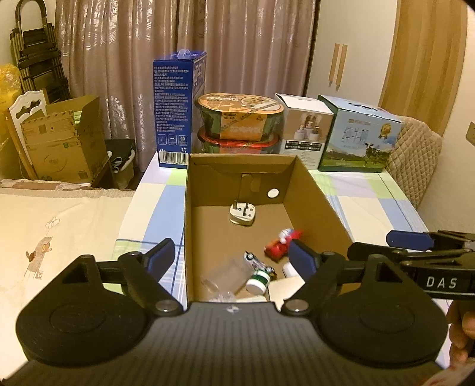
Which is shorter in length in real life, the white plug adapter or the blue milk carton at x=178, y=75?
the white plug adapter
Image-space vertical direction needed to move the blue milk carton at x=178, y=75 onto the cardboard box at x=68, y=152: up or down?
down
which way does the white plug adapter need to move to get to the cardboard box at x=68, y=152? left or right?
left
